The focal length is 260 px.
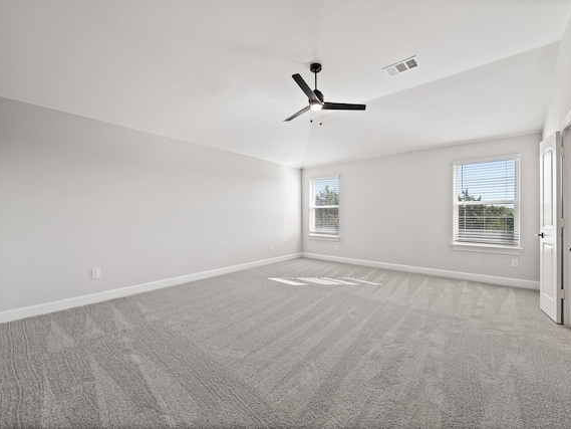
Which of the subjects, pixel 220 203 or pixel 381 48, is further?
pixel 220 203

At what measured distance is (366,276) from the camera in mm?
4899

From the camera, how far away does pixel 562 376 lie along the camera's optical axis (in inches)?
71.3

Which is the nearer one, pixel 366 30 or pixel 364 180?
pixel 366 30

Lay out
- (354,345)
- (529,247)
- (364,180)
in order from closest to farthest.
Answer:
(354,345) → (529,247) → (364,180)

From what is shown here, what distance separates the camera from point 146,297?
3.89 metres

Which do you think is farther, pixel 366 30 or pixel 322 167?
pixel 322 167

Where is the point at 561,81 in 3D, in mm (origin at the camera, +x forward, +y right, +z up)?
(2690, 3046, 1460)

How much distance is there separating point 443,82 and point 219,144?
3.85 m

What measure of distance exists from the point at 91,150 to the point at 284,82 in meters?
2.83

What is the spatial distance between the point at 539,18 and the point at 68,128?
5403 mm

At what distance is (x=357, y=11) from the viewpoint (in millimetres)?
2289

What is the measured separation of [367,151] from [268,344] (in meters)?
4.51

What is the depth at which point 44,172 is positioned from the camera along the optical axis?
340cm

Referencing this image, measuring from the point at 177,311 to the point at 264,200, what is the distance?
3382mm

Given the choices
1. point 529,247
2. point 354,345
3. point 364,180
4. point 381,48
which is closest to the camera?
point 354,345

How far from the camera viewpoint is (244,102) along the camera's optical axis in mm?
4210

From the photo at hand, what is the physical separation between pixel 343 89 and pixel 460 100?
1748 millimetres

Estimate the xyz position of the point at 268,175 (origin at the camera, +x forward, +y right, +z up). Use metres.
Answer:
(6.30, -0.39, 0.94)

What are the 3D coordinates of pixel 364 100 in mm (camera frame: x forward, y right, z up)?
(4168, 1305, 1847)

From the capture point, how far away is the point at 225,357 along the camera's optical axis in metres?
2.26

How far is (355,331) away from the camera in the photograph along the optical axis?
2660 millimetres

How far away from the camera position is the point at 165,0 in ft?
7.48
